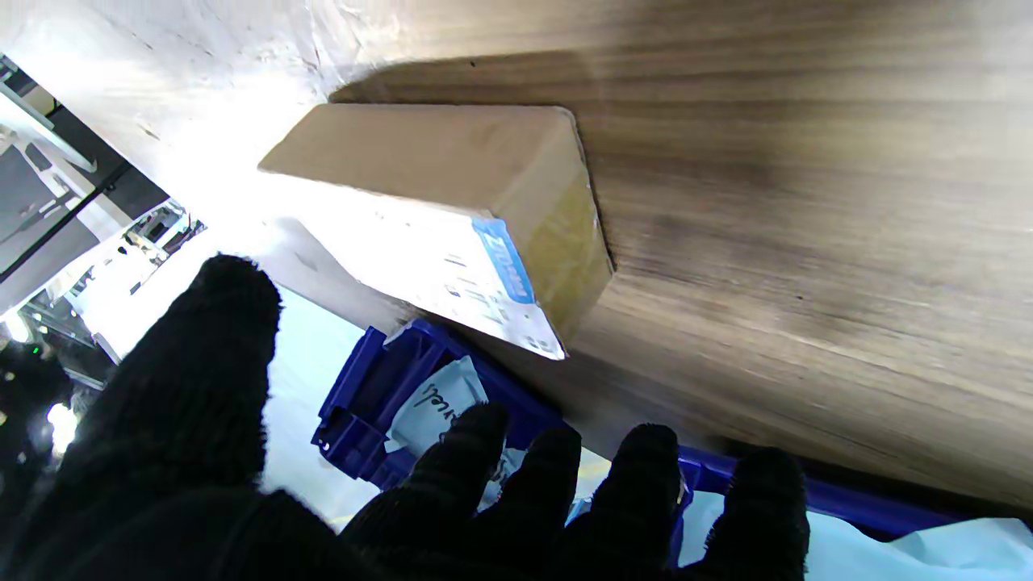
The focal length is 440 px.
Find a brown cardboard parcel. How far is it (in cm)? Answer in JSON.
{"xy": [468, 232], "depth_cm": 12.7}
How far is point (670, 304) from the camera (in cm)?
17.8
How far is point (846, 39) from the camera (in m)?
0.079
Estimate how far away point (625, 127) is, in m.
0.121
